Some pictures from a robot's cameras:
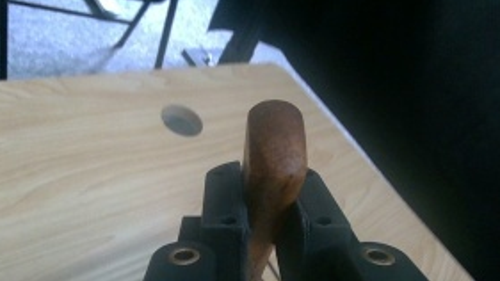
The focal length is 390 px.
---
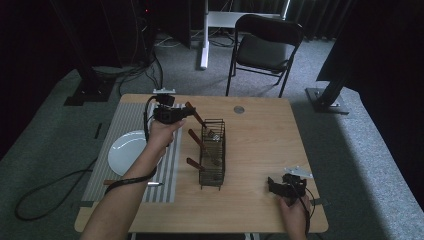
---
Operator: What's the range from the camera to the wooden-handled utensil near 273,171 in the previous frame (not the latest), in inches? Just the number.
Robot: 3.2
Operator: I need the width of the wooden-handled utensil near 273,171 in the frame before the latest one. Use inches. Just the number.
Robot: 0.5
